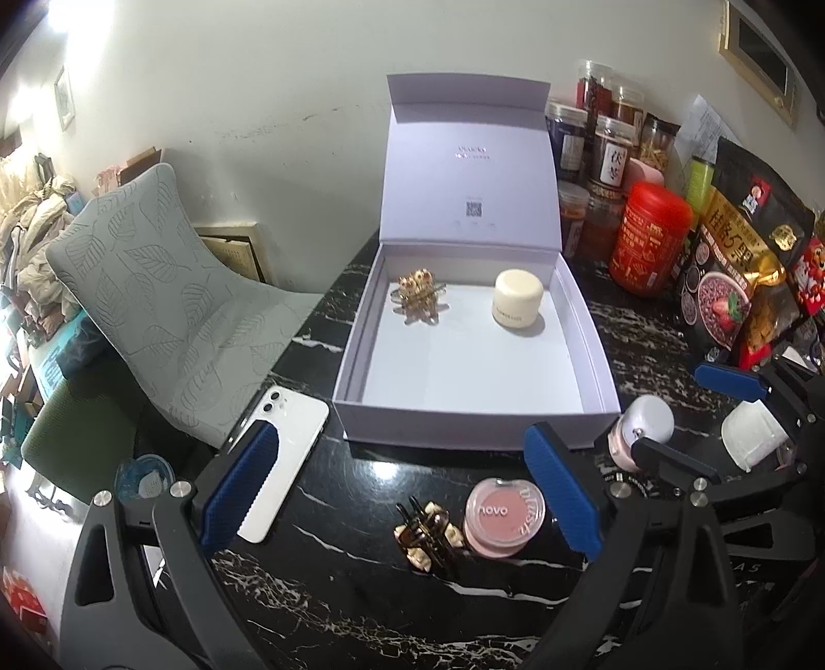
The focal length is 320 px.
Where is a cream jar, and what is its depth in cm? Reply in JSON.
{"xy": [517, 299], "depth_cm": 31.0}
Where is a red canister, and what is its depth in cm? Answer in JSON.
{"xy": [650, 237], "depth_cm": 31.0}
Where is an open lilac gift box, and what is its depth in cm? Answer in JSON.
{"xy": [356, 356], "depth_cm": 28.0}
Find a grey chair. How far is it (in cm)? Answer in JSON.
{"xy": [155, 289], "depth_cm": 59.9}
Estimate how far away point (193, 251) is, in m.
0.715
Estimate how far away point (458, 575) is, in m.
0.177
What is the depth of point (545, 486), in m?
0.090
